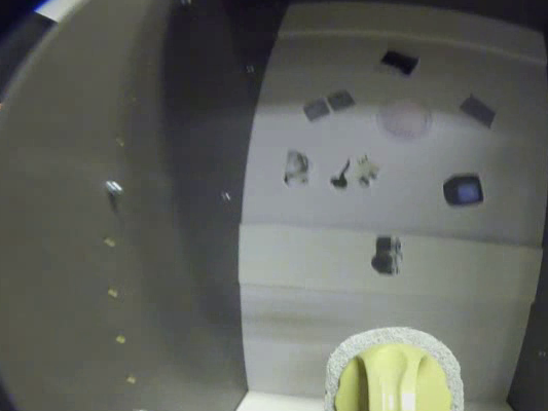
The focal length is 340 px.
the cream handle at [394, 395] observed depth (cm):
11.2
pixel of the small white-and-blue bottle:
Not in frame
